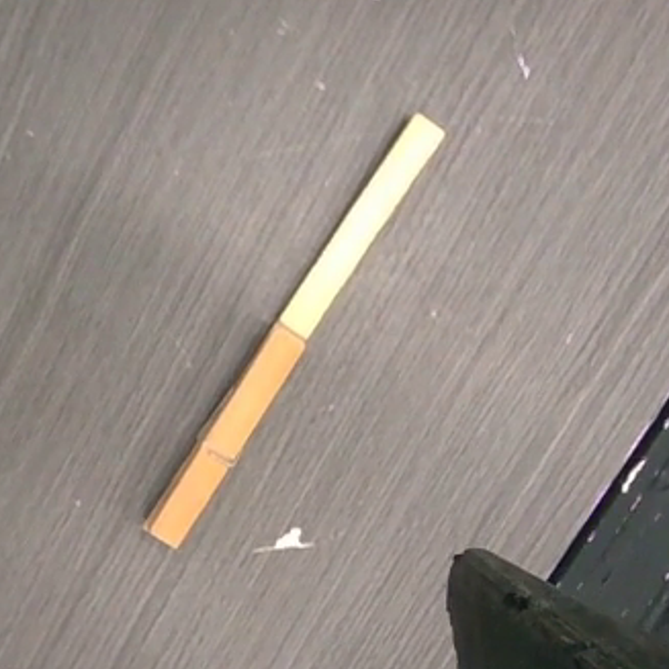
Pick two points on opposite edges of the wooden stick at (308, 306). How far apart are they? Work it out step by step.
Actual size ~ 17.5 cm
Opposite edges: (159, 539), (429, 120)
Size in pixels = sqrt((429 - 159)**2 + (539 - 120)**2) = 498 px
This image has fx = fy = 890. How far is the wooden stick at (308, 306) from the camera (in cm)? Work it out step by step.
Distance from the camera = focal length * actual size / size in pixels = 890 * 17.5 / 498 = 31.3 cm
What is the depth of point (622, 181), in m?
0.318
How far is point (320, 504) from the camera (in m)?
0.342
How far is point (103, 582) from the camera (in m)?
0.346
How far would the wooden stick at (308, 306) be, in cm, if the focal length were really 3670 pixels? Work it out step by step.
Distance from the camera = focal length * actual size / size in pixels = 3670 * 17.5 / 498 = 129.0 cm
